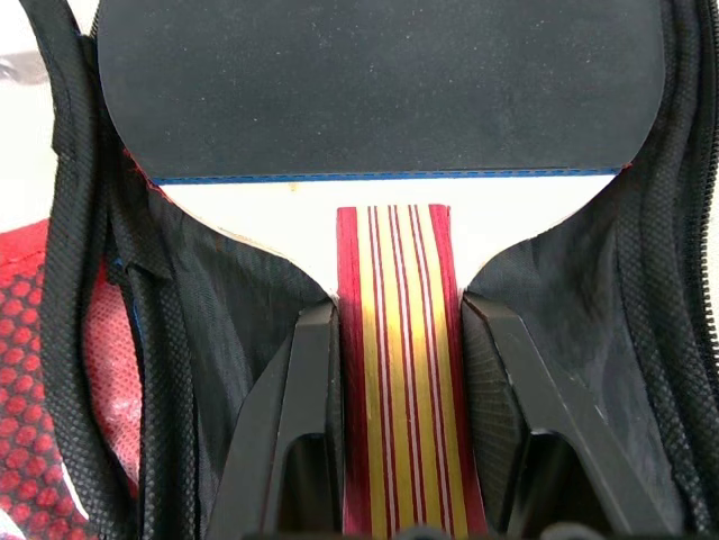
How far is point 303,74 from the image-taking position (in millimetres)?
107

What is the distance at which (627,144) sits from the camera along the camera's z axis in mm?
109

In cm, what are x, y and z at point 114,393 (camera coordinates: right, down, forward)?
(-5.5, 2.8, 10.1)

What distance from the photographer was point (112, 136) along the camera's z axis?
4.26 inches

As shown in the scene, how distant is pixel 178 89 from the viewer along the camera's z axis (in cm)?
10.5

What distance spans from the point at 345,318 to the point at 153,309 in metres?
0.05

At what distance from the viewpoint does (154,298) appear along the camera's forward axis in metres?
0.10

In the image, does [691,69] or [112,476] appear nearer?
[112,476]

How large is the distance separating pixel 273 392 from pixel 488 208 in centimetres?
6.5

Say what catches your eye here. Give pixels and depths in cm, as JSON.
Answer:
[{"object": "table tennis paddle", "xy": [381, 168], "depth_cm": 10.4}]

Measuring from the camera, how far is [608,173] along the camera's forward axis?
107 mm

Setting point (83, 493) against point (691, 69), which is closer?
point (83, 493)

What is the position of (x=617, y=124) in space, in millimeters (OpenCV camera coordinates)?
(66, -36, 109)

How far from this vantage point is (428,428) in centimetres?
8.0

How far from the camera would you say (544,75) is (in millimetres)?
111

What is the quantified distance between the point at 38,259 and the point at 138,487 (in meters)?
0.06

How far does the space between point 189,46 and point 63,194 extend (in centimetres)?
5.0
